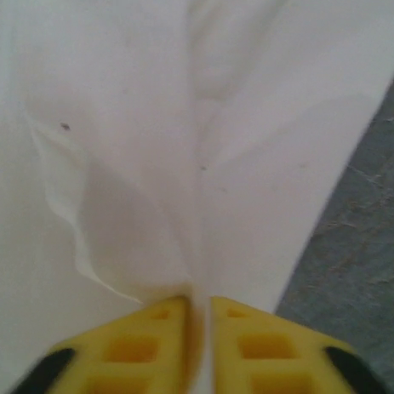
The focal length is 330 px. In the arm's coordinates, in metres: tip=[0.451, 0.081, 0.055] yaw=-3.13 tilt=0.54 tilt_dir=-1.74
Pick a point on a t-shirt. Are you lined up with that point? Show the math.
T-shirt: pixel (134, 156)
Going straight down, the gripper lands at: (194, 301)
Gap right in the picture ≈ -0.020 m
Gap up in the picture ≈ 0.049 m
Picture right, in the arm's axes = (cos(yaw), sin(yaw)) = (cos(-3.13), sin(-3.13)) = (-1.000, -0.012)
Picture up, in the arm's axes = (-sin(yaw), cos(yaw)) = (0.012, -1.000)
Move = gap right × picture right + gap up × picture up = -0.020 × (-1.000, -0.012) + 0.049 × (0.012, -1.000) = (0.021, -0.049) m
New position = tip + move = (0.451, 0.081) + (0.021, -0.049) = (0.472, 0.032) m
Distance to move = √(0.021² + (-0.049)²) = 0.053 m
Lined up (within 0.02 m)? 0.053 ≥ 0.02, so no
